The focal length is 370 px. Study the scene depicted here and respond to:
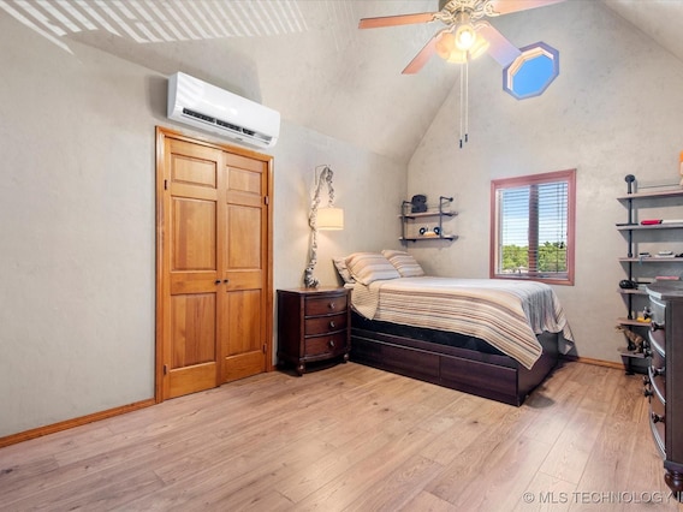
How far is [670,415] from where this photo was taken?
5.35ft

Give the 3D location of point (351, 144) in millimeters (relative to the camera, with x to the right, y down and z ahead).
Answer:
(134, -1371, 4506)

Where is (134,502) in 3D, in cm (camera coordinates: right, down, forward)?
(-93, 111, 169)

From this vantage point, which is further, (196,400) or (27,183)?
(196,400)

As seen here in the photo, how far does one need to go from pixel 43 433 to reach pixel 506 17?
586cm

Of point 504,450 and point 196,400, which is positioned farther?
point 196,400

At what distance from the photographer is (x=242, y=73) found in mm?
3170

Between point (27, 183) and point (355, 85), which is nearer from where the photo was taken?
point (27, 183)

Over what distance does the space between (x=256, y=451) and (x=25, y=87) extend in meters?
2.57

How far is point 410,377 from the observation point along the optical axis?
3365 mm

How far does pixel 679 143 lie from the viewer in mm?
3296

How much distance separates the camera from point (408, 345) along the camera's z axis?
3418 millimetres

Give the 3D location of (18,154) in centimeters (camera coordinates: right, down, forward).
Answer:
(-193, -61, 227)

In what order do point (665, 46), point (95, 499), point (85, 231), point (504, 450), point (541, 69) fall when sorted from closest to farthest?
point (95, 499), point (504, 450), point (85, 231), point (665, 46), point (541, 69)

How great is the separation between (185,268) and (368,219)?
2440mm

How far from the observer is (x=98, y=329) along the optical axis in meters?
2.58

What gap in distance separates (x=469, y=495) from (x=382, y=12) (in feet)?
12.7

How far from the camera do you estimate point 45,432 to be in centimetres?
235

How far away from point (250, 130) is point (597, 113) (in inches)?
139

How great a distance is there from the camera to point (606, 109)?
368 centimetres

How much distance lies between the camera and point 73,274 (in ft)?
8.11

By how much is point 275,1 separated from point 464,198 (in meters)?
3.08

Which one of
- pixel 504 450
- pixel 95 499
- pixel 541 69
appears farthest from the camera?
pixel 541 69
